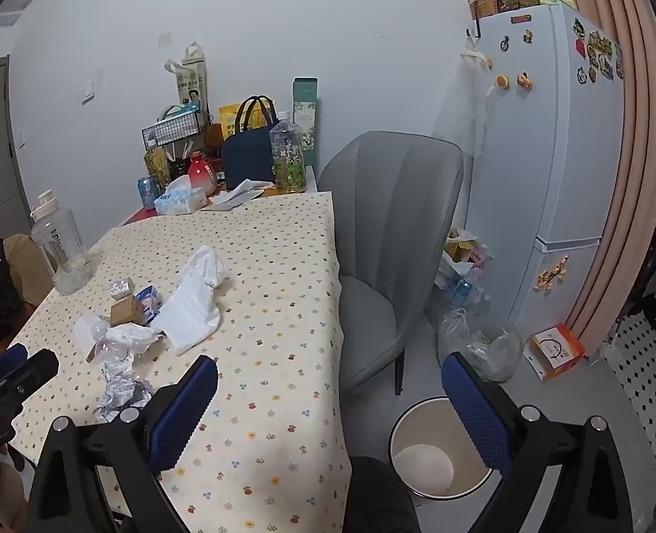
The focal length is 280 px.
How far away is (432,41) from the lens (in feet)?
2.777

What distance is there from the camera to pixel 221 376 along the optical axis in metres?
0.280

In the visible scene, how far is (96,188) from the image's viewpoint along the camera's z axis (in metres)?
1.065

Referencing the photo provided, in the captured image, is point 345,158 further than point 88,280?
Yes

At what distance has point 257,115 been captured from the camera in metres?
0.845

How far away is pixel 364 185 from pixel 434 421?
2.227ft

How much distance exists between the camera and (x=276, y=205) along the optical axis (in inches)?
26.89

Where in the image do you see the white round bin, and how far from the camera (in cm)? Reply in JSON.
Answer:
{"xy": [434, 447], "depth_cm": 62.1}

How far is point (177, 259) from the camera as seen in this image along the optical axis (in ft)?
1.655

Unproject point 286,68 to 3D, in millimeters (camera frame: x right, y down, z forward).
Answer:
(-161, -784, 912)

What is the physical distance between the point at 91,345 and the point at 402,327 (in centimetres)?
66.1

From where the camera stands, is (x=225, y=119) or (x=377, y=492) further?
(x=225, y=119)

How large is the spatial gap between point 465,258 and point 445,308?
0.258 m

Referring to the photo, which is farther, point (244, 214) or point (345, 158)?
point (345, 158)

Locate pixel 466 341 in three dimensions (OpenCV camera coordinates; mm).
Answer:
(528, 282, 960)

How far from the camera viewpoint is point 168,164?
90.5 cm

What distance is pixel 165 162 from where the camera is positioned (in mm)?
869

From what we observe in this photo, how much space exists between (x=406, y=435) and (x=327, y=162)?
102.8cm
